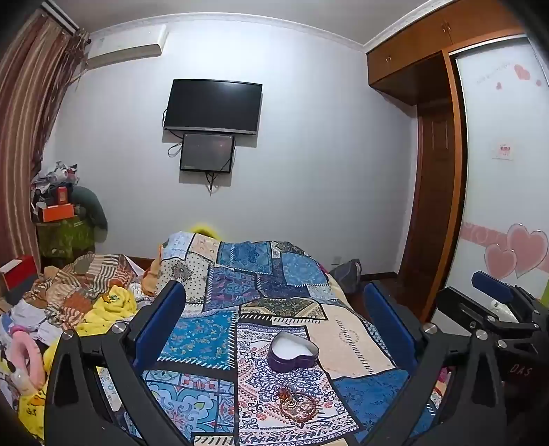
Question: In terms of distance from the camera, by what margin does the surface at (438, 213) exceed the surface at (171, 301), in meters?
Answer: 1.48

